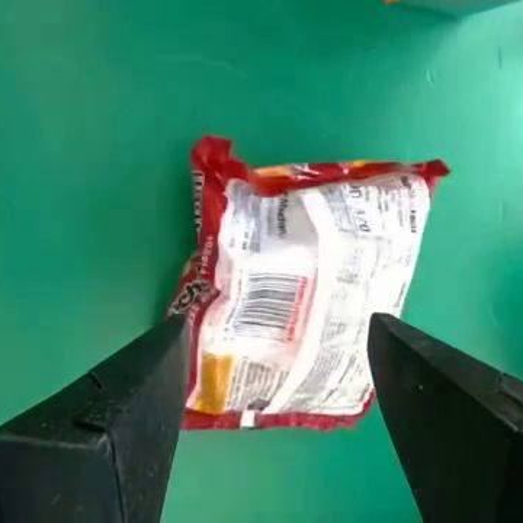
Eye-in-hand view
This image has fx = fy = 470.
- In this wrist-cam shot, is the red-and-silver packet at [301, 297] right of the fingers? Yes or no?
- yes
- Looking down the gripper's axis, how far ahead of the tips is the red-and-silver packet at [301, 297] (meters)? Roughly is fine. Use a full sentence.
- To be level with the red-and-silver packet at [301, 297], the gripper must still advance 0.08 meters.
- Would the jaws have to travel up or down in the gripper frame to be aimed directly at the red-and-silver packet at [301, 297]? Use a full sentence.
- In the tool frame, pointing straight at the red-and-silver packet at [301, 297] requires the gripper to move down.
